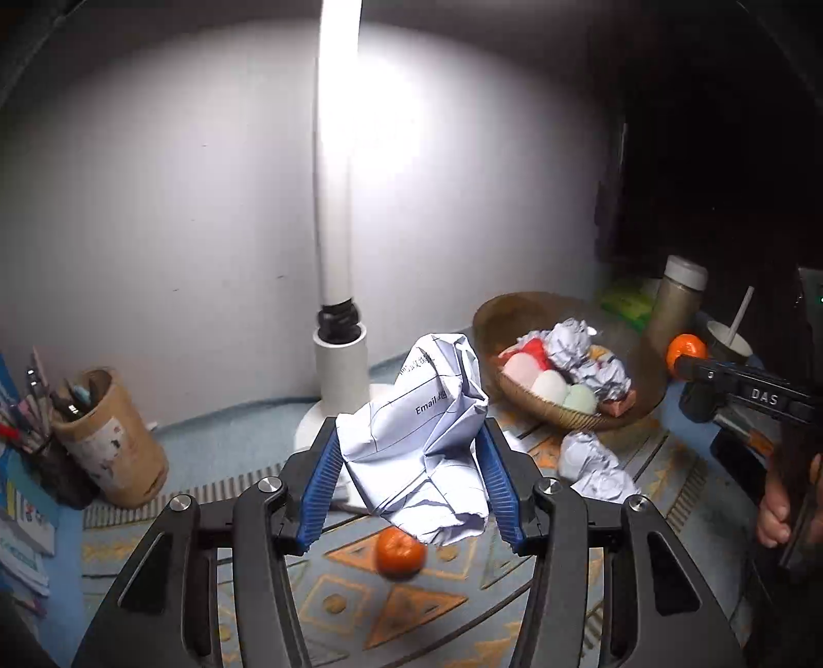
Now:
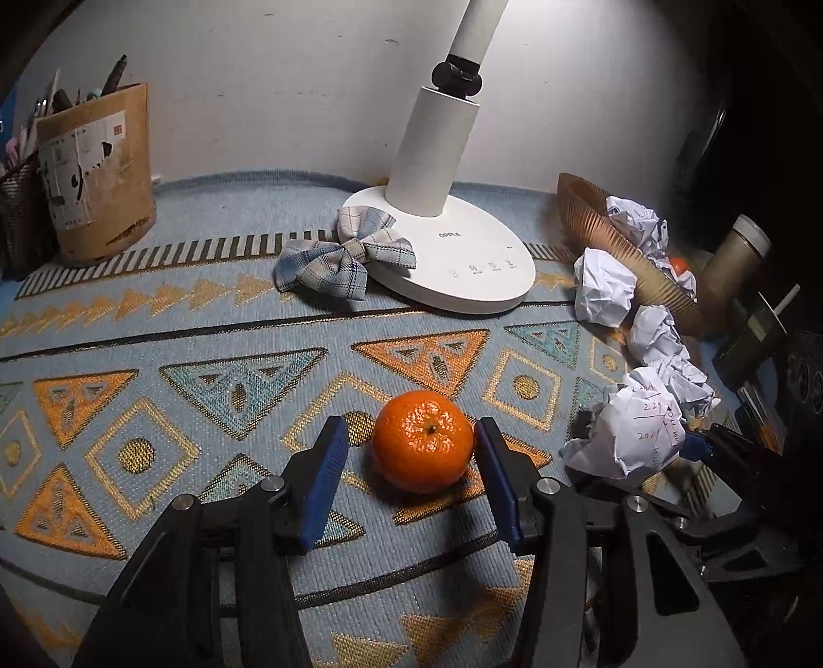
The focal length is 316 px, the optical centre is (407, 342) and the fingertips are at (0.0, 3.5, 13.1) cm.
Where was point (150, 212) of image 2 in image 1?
[163, 463]
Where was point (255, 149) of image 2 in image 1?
[218, 391]
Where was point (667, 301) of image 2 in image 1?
[586, 426]
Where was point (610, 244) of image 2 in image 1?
[518, 394]
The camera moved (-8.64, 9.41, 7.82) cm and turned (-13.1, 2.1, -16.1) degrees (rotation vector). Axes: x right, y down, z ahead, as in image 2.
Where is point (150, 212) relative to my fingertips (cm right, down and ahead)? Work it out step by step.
Same point in image 1: (163, 463)
Lens distortion: too large to triangulate
Estimated depth ≈ 16.8 cm
Right of the camera ≈ -19.9 cm
Down from the camera ≈ -10.0 cm
Offset = (right, down, depth) - fingertips = (-19.9, -10.0, 16.8) - (0.0, 3.5, 13.1) = (-19.9, -13.5, 3.7) cm
Between the fingers? no
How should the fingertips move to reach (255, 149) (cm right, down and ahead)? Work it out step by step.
Same point in image 1: (218, 391)
Lens distortion: too large to triangulate
Estimated depth ≈ 21.2 cm
Right of the camera ≈ -13.2 cm
Down from the camera ≈ -16.7 cm
Offset = (right, down, depth) - fingertips = (-13.2, -16.7, 21.2) - (0.0, 3.5, 13.1) = (-13.2, -20.2, 8.1) cm
Between the fingers? no
